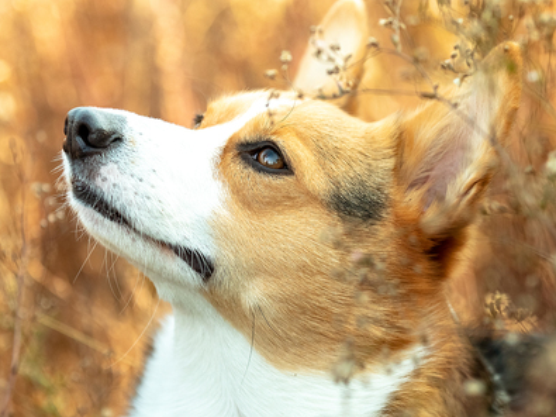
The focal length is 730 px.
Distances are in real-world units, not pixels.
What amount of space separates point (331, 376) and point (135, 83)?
3747 millimetres

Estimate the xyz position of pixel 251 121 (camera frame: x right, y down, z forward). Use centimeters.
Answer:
(-10, -32, 271)

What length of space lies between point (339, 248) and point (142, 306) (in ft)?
7.36

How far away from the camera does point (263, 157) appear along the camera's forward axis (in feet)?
8.68

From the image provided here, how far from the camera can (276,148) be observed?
264 centimetres

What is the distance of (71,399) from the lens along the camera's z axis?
161 inches

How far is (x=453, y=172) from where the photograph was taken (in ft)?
8.47

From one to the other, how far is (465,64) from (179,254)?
113cm

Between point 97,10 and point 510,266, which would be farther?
point 97,10

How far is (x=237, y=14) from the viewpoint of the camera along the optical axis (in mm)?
5786

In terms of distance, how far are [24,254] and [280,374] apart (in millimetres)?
1064

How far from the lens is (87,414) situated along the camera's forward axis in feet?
12.2

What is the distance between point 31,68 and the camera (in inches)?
220

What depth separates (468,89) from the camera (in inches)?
90.9

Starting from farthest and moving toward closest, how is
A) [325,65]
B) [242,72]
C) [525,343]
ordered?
[242,72], [325,65], [525,343]

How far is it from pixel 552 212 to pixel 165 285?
4.18 feet

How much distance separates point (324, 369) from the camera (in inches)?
99.5

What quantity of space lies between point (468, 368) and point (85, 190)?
4.77ft

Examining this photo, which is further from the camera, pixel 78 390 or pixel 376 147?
pixel 78 390

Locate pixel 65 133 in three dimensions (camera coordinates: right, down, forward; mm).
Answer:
(-742, -263, 2515)

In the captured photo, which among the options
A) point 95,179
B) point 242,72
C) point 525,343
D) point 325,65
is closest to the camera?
point 95,179

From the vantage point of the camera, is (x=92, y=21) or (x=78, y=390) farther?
(x=92, y=21)

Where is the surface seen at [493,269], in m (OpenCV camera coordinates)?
(1.21, 0.35, 4.26)
